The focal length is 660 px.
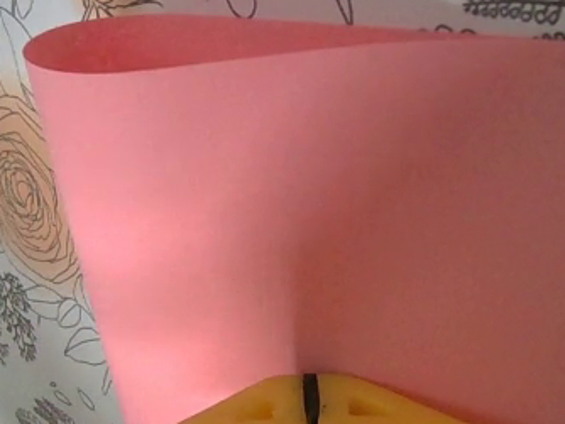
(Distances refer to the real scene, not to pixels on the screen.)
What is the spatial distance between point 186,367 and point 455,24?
6.7 centimetres

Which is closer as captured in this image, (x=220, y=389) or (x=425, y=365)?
(x=425, y=365)

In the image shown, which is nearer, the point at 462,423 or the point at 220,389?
the point at 462,423

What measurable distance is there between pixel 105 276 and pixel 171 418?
0.027m

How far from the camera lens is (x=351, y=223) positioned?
7.6 cm

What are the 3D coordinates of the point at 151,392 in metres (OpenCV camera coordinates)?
(-0.022, 0.030, 0.115)

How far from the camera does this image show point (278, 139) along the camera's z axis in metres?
0.076

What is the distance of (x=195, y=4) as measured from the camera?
8.4 centimetres

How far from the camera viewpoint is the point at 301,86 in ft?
0.233

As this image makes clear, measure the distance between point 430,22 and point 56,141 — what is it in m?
0.060

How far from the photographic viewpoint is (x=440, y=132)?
0.212 feet

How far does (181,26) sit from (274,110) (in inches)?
0.78

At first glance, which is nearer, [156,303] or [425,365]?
[425,365]

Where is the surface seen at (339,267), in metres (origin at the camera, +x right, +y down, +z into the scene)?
(0.007, 0.007, 0.079)

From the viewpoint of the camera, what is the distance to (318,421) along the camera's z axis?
7.8 cm

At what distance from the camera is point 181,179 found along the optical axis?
0.285 ft

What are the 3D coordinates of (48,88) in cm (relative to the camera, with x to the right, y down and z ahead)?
(-3.2, -1.7, 9.1)

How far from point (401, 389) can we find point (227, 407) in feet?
0.070

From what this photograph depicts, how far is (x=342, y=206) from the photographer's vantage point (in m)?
0.075

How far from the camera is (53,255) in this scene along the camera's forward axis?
0.429 ft
